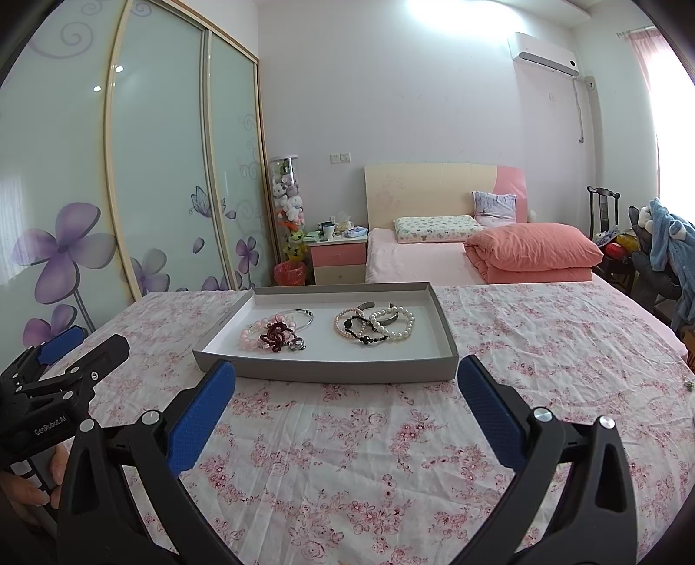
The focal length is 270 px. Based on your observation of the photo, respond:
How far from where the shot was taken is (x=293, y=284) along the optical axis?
210.2 cm

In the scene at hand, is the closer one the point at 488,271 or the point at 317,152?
the point at 488,271

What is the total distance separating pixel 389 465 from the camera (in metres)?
0.186

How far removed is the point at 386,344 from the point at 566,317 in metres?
0.316

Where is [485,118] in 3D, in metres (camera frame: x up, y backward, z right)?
(1.459, -1.835, 1.238)

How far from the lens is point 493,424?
71mm

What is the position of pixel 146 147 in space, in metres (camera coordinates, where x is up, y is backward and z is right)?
(0.634, -0.881, -0.949)

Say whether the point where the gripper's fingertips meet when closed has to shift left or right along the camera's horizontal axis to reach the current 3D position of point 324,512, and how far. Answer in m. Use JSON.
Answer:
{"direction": "left", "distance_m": 0.019}

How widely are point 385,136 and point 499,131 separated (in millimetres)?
1079

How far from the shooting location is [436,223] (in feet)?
6.327

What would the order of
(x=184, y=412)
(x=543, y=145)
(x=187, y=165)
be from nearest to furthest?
(x=184, y=412)
(x=187, y=165)
(x=543, y=145)

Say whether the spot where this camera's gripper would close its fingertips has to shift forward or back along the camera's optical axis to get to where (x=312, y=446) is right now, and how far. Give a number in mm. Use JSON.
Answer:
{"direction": "forward", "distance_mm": 81}

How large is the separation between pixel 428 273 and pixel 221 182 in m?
1.410

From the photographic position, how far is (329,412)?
9.85 inches

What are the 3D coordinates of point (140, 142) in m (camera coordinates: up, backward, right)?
(0.644, -0.833, -0.956)

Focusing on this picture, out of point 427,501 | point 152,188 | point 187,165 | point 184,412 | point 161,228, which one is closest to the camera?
point 184,412

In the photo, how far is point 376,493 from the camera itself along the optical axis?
0.529 feet

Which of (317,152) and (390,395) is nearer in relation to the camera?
(390,395)

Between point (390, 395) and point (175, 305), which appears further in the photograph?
point (175, 305)

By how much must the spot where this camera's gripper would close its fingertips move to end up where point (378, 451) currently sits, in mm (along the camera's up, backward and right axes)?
(-112, -71, 26)

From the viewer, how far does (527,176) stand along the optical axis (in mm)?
1964

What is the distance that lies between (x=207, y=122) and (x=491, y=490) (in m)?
1.905

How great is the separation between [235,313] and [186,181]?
1240mm

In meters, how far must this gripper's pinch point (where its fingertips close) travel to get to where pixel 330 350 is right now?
0.227

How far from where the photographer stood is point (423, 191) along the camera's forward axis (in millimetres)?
2103

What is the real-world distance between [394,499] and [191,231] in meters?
1.539

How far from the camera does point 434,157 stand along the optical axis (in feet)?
6.725
